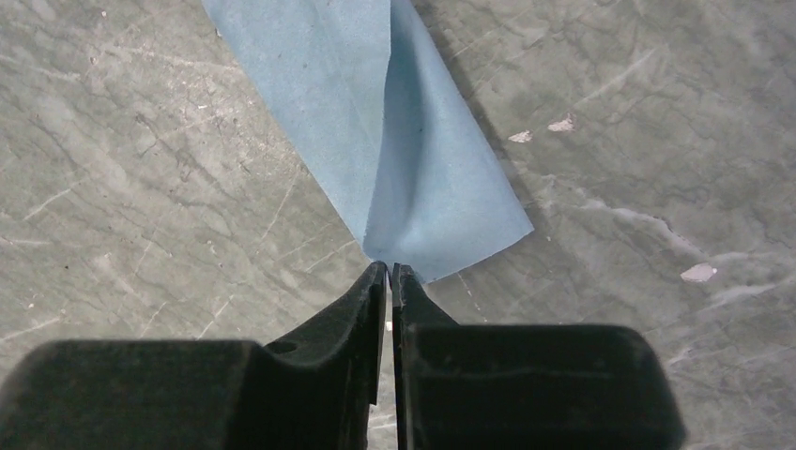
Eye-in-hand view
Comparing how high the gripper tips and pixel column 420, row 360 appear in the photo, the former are higher.
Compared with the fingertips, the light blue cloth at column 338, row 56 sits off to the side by 19 millimeters to the left.
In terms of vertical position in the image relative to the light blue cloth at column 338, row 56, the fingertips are further down.
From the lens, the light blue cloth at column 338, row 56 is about 148 millimeters away.
